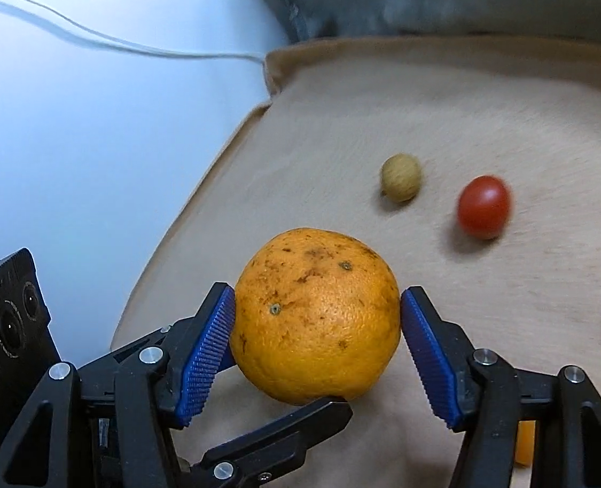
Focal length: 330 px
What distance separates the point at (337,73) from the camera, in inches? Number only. 11.6
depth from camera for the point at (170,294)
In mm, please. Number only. 307
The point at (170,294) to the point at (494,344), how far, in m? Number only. 0.280
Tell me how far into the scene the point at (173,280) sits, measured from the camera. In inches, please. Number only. 12.4
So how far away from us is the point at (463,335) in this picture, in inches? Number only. 3.4
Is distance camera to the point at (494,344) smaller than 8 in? yes
